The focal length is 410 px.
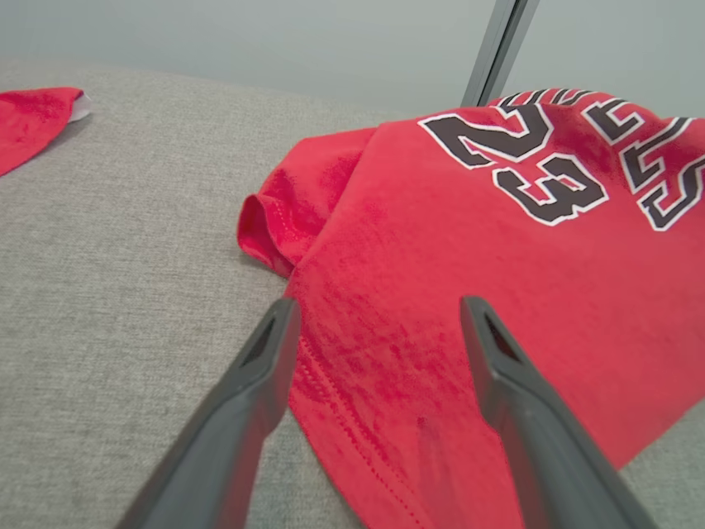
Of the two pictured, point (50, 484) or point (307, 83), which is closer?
point (50, 484)

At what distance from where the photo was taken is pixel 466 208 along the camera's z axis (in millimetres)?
189

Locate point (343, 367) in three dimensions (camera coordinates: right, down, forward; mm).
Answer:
(-3, 38, 149)

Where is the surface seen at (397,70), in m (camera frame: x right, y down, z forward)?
(0.073, -0.307, 0.645)

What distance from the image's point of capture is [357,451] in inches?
5.29

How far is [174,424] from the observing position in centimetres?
13.6

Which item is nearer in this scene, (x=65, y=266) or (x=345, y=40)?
(x=65, y=266)

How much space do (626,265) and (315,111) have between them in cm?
26.8

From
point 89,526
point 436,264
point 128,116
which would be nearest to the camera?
point 89,526

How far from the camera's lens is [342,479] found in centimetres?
12.9

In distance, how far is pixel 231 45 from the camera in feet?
2.006

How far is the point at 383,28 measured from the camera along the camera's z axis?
0.603m

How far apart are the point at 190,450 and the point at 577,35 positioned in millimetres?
782

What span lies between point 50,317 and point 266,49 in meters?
0.570

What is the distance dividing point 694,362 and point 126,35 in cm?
73.4

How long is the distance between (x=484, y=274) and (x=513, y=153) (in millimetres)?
96

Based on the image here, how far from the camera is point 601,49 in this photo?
0.631 m

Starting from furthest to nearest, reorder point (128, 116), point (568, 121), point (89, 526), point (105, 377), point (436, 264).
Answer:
point (128, 116) → point (568, 121) → point (436, 264) → point (105, 377) → point (89, 526)

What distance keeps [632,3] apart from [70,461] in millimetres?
835

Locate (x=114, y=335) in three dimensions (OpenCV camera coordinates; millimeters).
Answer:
(-87, 26, 155)

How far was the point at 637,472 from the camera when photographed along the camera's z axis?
145 millimetres

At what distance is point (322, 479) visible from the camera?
0.130 m

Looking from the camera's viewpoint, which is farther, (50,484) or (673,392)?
(673,392)
